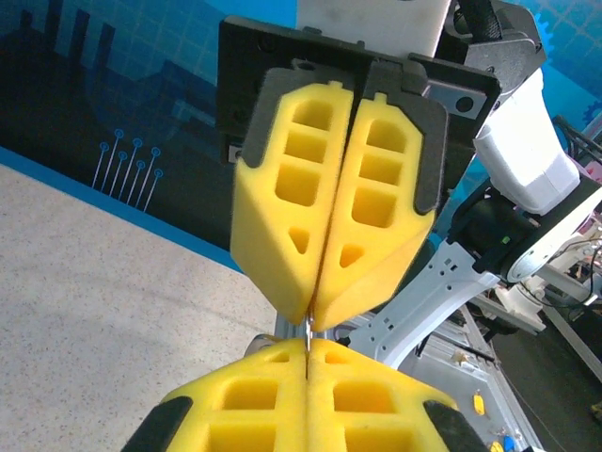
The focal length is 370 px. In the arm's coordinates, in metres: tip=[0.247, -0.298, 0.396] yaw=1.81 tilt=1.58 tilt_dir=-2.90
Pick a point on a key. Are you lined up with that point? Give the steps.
Key: at (308, 335)
Going straight down, the gripper lands at: (305, 360)
Gap right in the picture ~ -0.005 m
Gap up in the picture ~ -0.002 m
Picture right, in the arm's axes = (cos(yaw), sin(yaw)) = (cos(1.81), sin(1.81)) = (-0.237, 0.972)
Picture up, in the arm's axes = (-sin(yaw), cos(yaw)) = (-0.972, -0.237)
Move = gap right * picture right + gap up * picture up = -0.005 * (-0.237, 0.972) + (-0.002) * (-0.972, -0.237) = (0.003, -0.004) m
Target = tip + move = (0.247, -0.298) + (0.003, -0.004) = (0.250, -0.302) m
Length of the move = sqrt(0.003**2 + (-0.004)**2) = 0.005 m
Lined up (within 0.02 m)? 0.005 < 0.02, so yes
